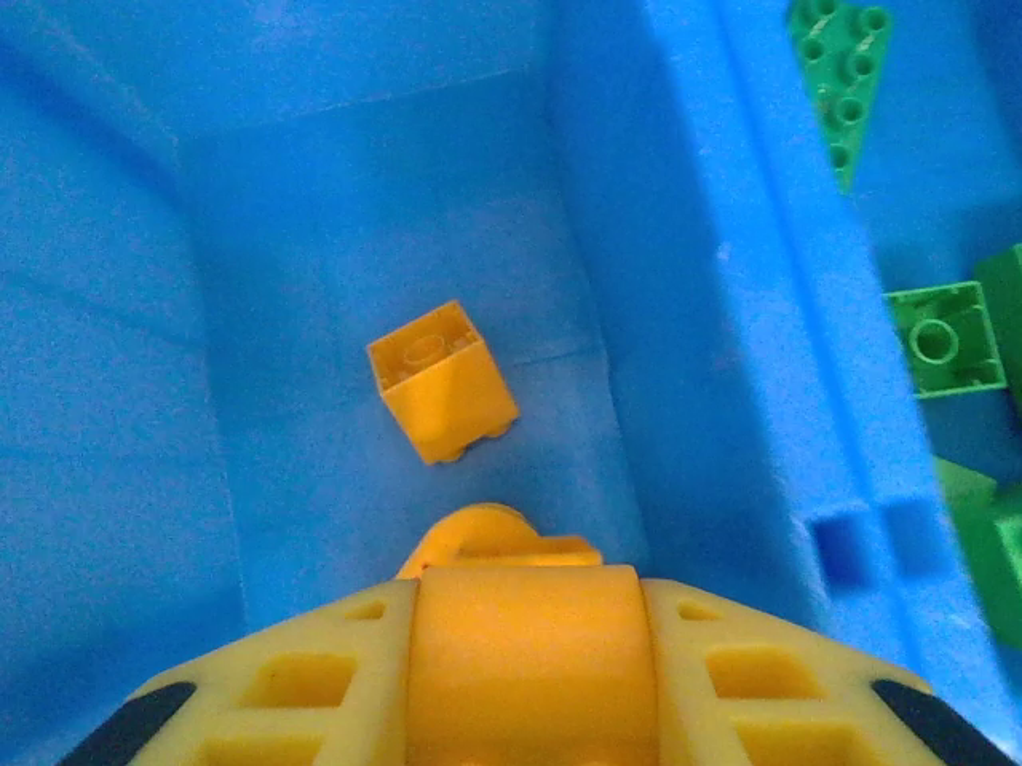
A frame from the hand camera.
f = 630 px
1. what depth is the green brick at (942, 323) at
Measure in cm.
17.9
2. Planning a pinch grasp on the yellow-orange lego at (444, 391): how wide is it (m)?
0.031
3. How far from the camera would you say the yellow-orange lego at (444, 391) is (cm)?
17.3
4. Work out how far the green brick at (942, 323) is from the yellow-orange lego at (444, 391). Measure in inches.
5.7
